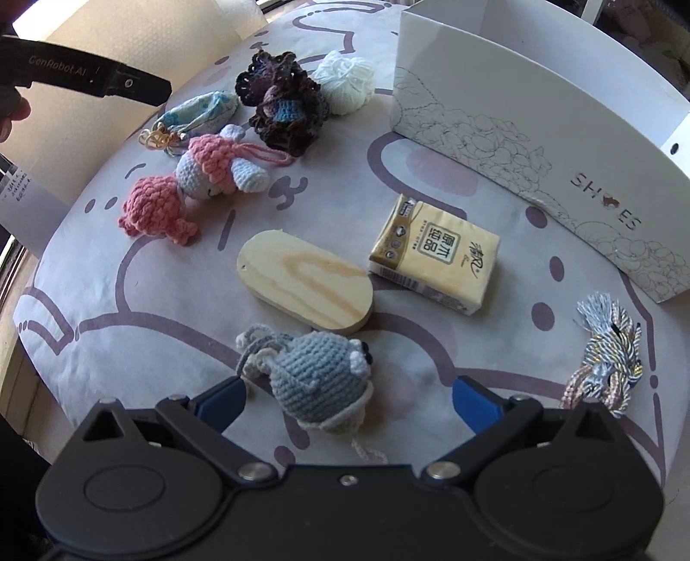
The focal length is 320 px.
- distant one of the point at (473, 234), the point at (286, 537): point at (473, 234)
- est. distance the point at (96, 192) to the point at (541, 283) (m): 0.455
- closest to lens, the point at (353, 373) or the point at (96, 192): point at (353, 373)
